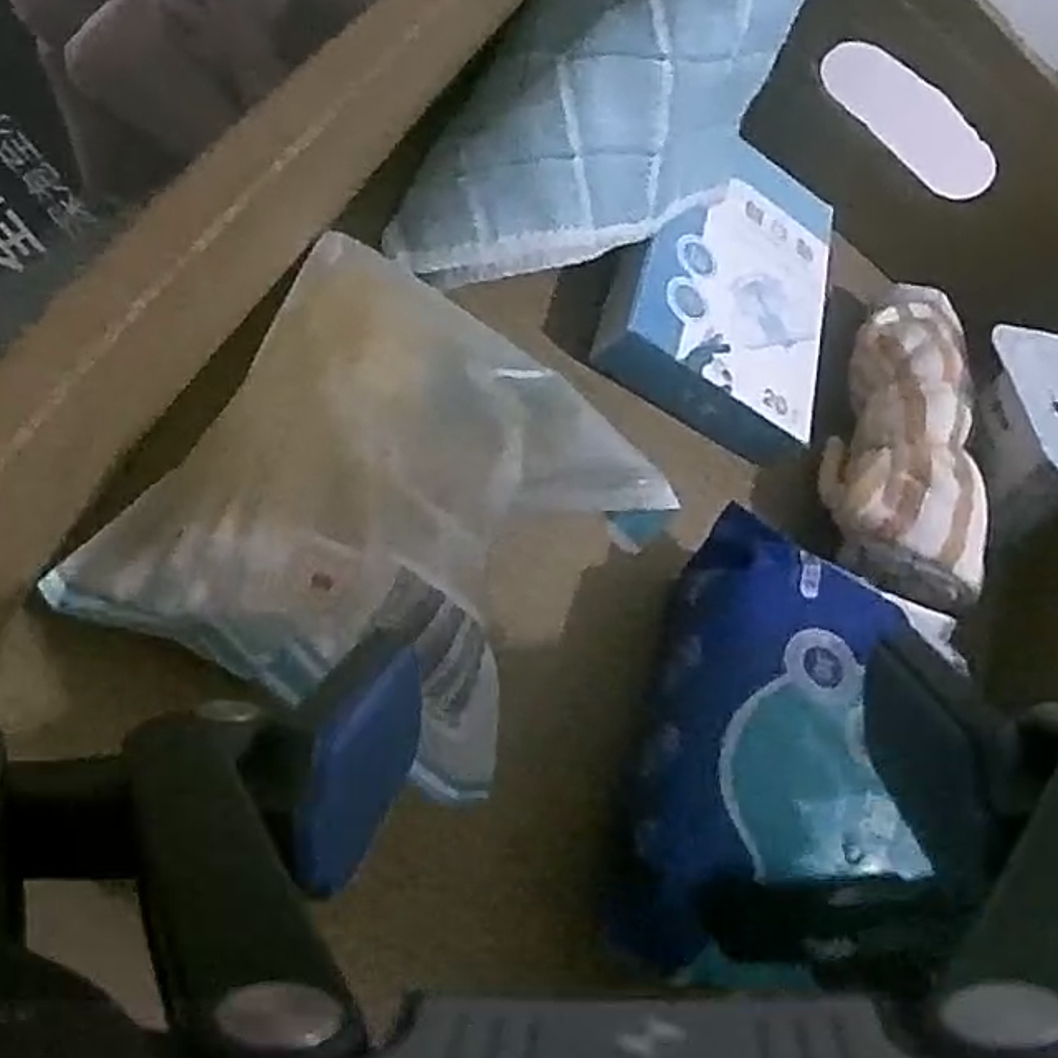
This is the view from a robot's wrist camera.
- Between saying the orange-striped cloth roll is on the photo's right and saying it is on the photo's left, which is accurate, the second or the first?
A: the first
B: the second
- A
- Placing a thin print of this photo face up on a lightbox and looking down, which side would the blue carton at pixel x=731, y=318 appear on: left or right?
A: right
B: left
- A
